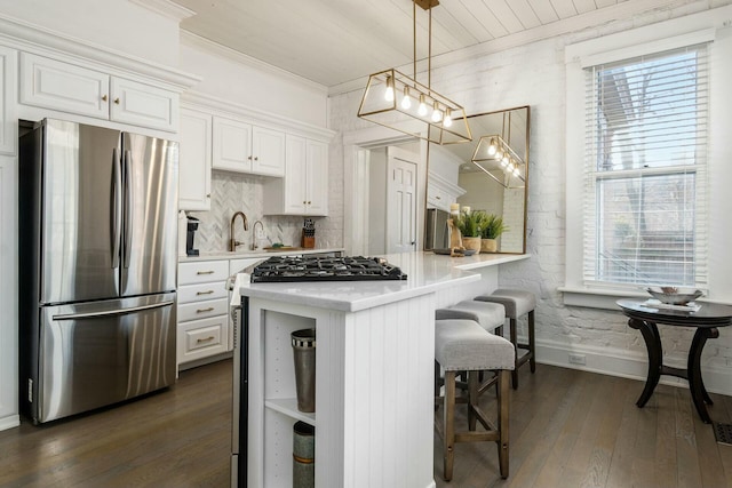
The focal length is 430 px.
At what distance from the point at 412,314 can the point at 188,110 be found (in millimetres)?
2969

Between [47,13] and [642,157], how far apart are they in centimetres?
418

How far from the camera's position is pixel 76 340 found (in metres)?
2.57

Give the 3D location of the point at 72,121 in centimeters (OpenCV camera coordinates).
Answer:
(-180, -75, 266)

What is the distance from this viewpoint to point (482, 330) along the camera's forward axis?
2.13 metres

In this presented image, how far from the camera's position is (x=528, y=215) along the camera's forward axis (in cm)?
376

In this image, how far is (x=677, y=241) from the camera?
312 centimetres

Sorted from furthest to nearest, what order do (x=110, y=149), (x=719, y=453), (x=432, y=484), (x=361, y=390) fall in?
1. (x=110, y=149)
2. (x=719, y=453)
3. (x=432, y=484)
4. (x=361, y=390)

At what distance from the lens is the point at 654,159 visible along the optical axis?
3199 mm

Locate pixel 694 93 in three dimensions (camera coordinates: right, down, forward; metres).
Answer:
(2.32, -1.06, 3.04)

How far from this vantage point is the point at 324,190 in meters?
5.10

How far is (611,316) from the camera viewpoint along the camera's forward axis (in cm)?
343

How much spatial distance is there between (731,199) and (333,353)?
303cm

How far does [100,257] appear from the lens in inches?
104

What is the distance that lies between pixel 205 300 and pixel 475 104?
9.76 ft

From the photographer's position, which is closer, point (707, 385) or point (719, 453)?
point (719, 453)

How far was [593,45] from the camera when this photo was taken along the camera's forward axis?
3.40 meters

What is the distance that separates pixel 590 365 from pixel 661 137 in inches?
71.7

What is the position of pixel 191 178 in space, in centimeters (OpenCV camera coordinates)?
(-150, -56, 371)

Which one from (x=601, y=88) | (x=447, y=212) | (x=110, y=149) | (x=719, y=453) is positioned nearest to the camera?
(x=719, y=453)

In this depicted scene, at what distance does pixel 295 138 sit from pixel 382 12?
1723mm

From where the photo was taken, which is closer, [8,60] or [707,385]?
[8,60]
